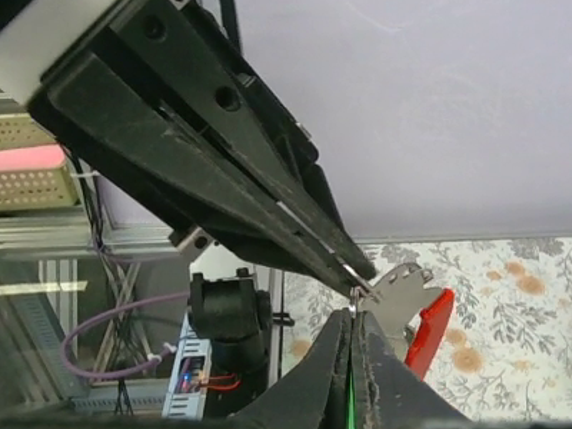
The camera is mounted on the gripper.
The surface at <53, 262> and the surface at <246, 363>: which is further from the camera? Return JSON. Answer: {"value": "surface at <53, 262>"}
How far away does the surface at <196, 103> sit from the point where this was shot? (Unit: mm) Return JSON. Answer: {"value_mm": 201}
Please tell me the depth of the surface at <391, 3> as seen from the camera. (Unit: mm) Return JSON. Answer: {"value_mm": 745}
At what distance from the camera does the surface at <12, 19> appear? (Unit: mm) Return JSON. Answer: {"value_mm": 197}
What's the depth of the surface at <79, 358> in this frame? (Unit: mm) Return JSON. Answer: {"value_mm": 742}
how far away is the surface at <53, 262> from the surface at <246, 363>
(Unit: mm) Return JSON. Answer: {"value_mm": 417}
From where this photo was taken, how far away is the surface at <40, 223>? (Unit: mm) Return JSON. Answer: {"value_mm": 988}
The surface at <391, 3> from the surface at <79, 358>, distance? (Unit: mm) Return JSON. Answer: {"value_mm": 614}
